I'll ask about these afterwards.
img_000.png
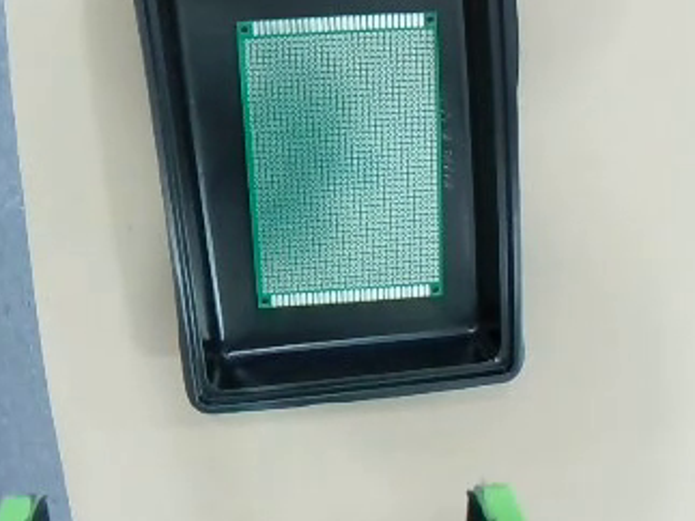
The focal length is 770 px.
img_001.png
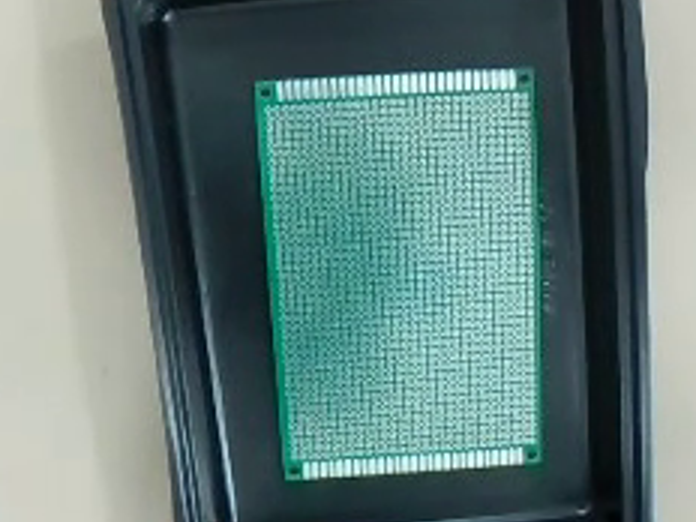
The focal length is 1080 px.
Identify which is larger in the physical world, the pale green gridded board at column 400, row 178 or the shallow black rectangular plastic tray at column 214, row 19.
the shallow black rectangular plastic tray

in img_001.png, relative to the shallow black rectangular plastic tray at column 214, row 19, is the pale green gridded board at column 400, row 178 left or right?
right

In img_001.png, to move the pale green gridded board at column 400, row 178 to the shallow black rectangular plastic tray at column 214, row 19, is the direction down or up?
up

